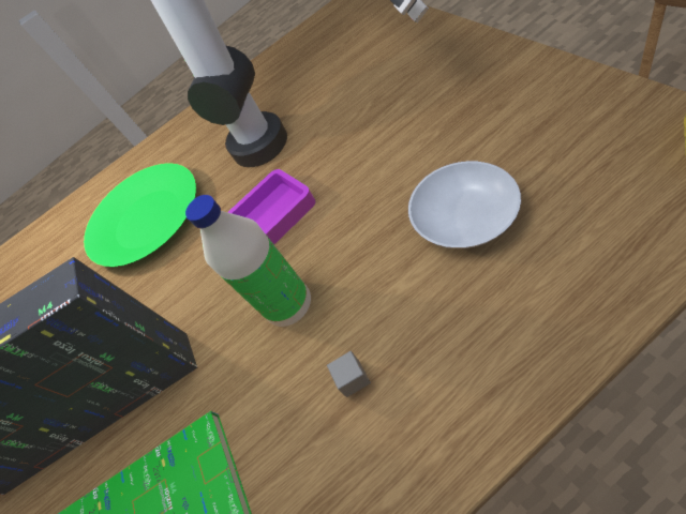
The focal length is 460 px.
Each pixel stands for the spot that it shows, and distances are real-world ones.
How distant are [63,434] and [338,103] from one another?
614 millimetres

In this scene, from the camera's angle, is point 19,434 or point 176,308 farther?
point 176,308

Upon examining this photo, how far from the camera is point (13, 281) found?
2.607 ft

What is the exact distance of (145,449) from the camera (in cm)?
53.3

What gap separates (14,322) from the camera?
427mm

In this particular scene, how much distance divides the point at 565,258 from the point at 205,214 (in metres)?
0.377

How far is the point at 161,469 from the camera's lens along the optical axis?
0.493m

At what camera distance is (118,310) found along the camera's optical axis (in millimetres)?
472

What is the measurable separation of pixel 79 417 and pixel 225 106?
0.443 m

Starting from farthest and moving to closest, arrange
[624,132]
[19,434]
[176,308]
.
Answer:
[176,308], [624,132], [19,434]

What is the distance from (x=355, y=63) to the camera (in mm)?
816

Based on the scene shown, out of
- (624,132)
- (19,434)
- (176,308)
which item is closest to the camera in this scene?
(19,434)

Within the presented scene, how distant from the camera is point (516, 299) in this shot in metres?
0.486

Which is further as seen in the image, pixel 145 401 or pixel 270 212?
pixel 270 212

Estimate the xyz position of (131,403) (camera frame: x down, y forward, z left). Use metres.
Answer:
(0.178, 0.555, 0.258)

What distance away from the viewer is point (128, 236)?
2.469 feet

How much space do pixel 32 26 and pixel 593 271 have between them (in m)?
2.025

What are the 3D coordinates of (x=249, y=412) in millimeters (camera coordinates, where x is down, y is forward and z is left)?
(176, 515, 106)

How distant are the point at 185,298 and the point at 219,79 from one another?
0.307m

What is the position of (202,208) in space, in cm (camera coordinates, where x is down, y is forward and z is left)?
(-4.5, 42.3, 13.1)

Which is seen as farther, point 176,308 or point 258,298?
point 176,308

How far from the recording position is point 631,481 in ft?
3.355

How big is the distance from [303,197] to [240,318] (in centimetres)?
18.6
